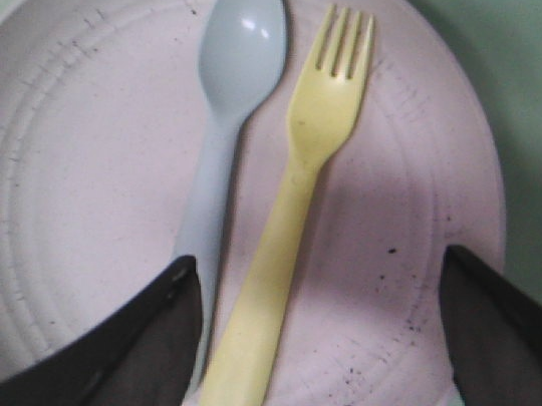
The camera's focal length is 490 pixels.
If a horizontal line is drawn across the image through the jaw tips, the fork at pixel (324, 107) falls above it.
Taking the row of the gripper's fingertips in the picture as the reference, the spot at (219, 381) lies below it.
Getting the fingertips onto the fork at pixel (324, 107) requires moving 0.1cm to the left, 2.3cm up and 7.8cm forward.
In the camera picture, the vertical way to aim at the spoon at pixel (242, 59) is up.
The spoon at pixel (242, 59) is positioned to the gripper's left.
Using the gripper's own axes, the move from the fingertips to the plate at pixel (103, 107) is 8.6cm to the left, 2.0cm up and 8.6cm forward.
